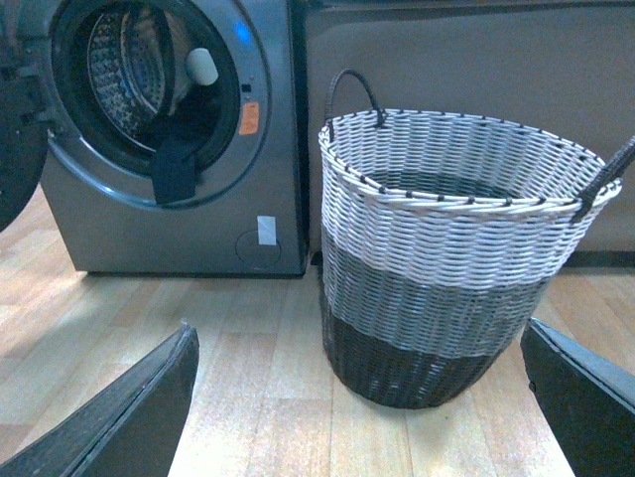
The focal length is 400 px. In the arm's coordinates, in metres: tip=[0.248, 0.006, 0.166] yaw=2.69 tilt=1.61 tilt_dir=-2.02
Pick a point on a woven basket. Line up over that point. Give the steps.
Woven basket: at (420, 229)
Spot straight below the gripper: below the picture
Offset right in the picture ≈ 0.116 m
Offset up in the picture ≈ 0.371 m
Picture right, in the arm's axes = (cos(yaw), sin(yaw)) = (cos(2.69), sin(2.69)) = (-0.900, 0.436)
Picture up, in the arm's axes = (-sin(yaw), cos(yaw)) = (-0.436, -0.900)
Move = offset right · picture right + offset up · picture up = 0.116 · (-0.900, 0.436) + 0.371 · (-0.436, -0.900) = (-0.266, -0.283) m
New position = tip + move = (0.248, 0.006) + (-0.266, -0.283) = (-0.018, -0.277) m
Length of the move = √((-0.266)² + (-0.283)²) = 0.388 m
Lined up already (within 0.02 m)? 0.388 ≥ 0.02, so no
